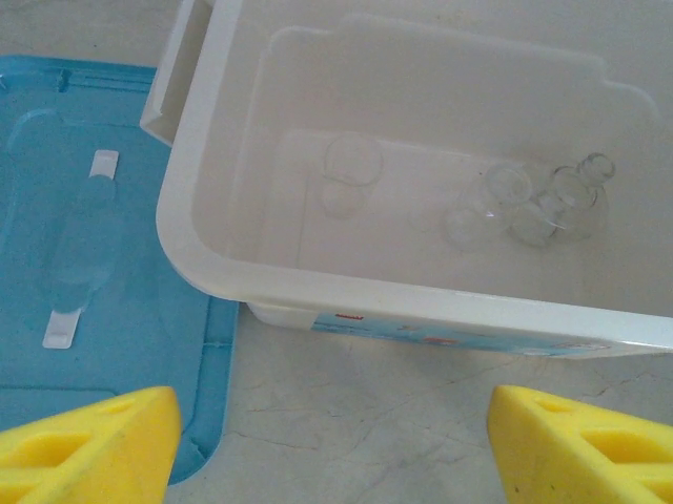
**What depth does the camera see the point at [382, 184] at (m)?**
Looks like 0.371 m.

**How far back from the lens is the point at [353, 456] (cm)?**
Roughly 28.9 cm from the viewpoint.

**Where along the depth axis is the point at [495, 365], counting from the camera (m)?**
Roughly 0.326 m.

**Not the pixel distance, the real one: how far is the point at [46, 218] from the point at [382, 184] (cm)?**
My estimate is 27.6 cm.

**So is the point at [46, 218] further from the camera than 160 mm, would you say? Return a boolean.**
True

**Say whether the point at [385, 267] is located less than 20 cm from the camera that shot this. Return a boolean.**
False

